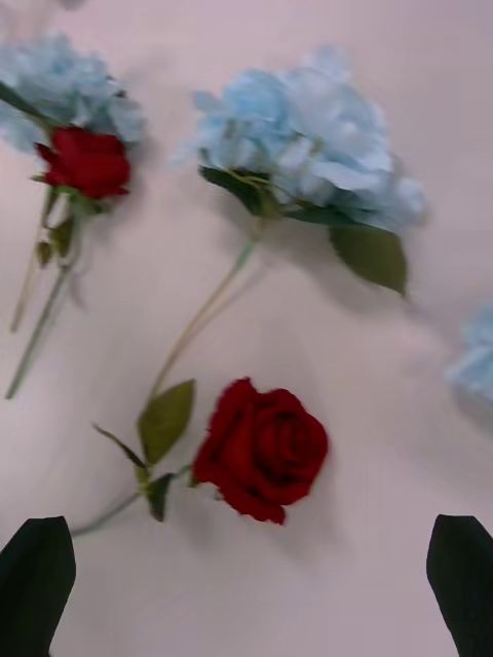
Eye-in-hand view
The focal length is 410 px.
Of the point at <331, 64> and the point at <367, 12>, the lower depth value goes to the point at <331, 64>.
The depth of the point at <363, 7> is 12.6 inches.
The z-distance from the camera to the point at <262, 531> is 11.2 inches.
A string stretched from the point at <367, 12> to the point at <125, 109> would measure 9.7 inches.
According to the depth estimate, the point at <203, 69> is 15.8 inches from the camera.
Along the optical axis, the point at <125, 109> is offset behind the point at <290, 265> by 4.4 inches.
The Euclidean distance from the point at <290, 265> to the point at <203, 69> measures 9.5 inches.
